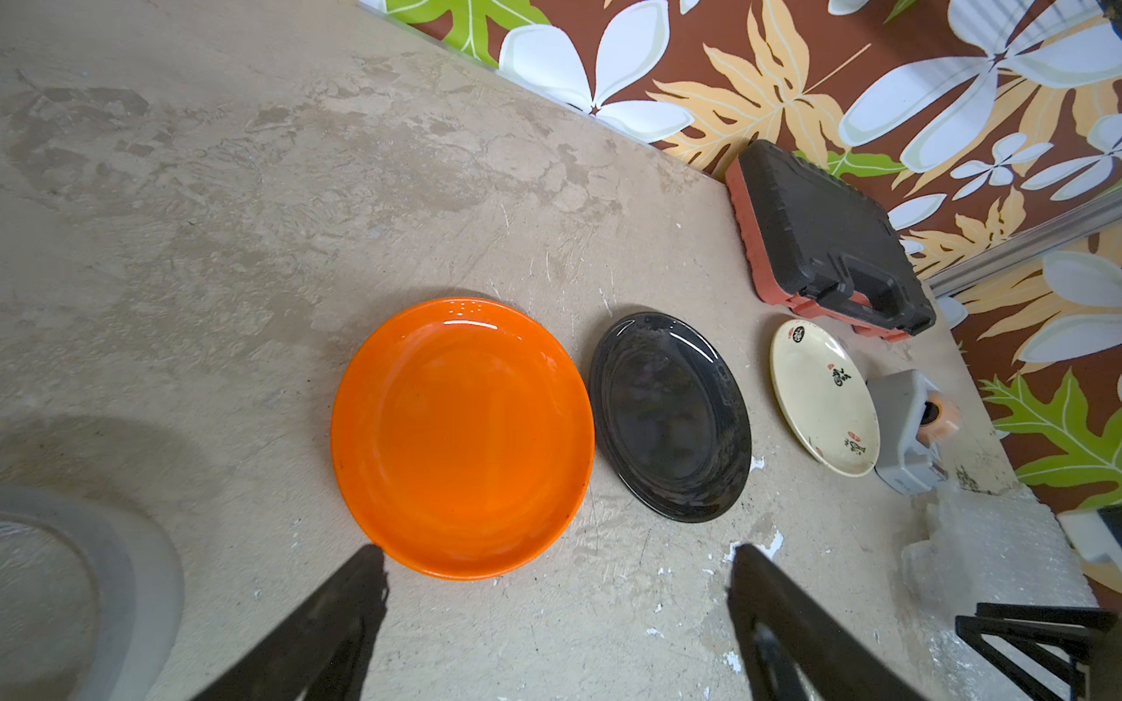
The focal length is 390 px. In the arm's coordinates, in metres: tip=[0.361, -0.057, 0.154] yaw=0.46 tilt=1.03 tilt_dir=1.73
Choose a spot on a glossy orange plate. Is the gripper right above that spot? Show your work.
Glossy orange plate: at (461, 419)
Spot straight below the gripper: (449, 570)
Gap right in the picture ~ 0.000 m
Gap up in the picture ~ 0.075 m
Picture right, in the arm's axes = (cos(yaw), sin(yaw)) = (cos(0.46), sin(0.46)) = (0.896, 0.444)
Picture up, in the arm's axes = (-sin(yaw), cos(yaw)) = (-0.444, 0.896)
Move = gap right * picture right + gap up * picture up = 0.000 * (0.896, 0.444) + 0.075 * (-0.444, 0.896) = (-0.033, 0.067) m
Target = tip + move = (0.361, -0.057) + (-0.033, 0.067) = (0.328, 0.010) m
Distance to move = sqrt((-0.033)**2 + 0.067**2) = 0.075 m
Lined up (within 0.02 m)? 0.075 >= 0.02, so no
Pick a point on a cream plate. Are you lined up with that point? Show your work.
Cream plate: at (827, 407)
Spot straight below the gripper: (449, 570)
Gap right in the picture ~ 0.380 m
Gap up in the picture ~ 0.141 m
Picture right, in the arm's axes = (cos(yaw), sin(yaw)) = (cos(0.46), sin(0.46)) = (0.896, 0.444)
Picture up, in the arm's axes = (-sin(yaw), cos(yaw)) = (-0.444, 0.896)
Move = gap right * picture right + gap up * picture up = 0.380 * (0.896, 0.444) + 0.141 * (-0.444, 0.896) = (0.278, 0.295) m
Target = tip + move = (0.361, -0.057) + (0.278, 0.295) = (0.639, 0.238) m
Distance to move = sqrt(0.278**2 + 0.295**2) = 0.405 m
Lined up (within 0.02 m)? 0.405 >= 0.02, so no
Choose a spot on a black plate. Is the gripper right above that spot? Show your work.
Black plate: at (664, 392)
Spot straight below the gripper: (449, 570)
Gap right in the picture ~ 0.151 m
Gap up in the picture ~ 0.114 m
Picture right, in the arm's axes = (cos(yaw), sin(yaw)) = (cos(0.46), sin(0.46)) = (0.896, 0.444)
Picture up, in the arm's axes = (-sin(yaw), cos(yaw)) = (-0.444, 0.896)
Move = gap right * picture right + gap up * picture up = 0.151 * (0.896, 0.444) + 0.114 * (-0.444, 0.896) = (0.085, 0.169) m
Target = tip + move = (0.361, -0.057) + (0.085, 0.169) = (0.446, 0.112) m
Distance to move = sqrt(0.085**2 + 0.169**2) = 0.189 m
Lined up (within 0.02 m)? 0.189 >= 0.02, so no
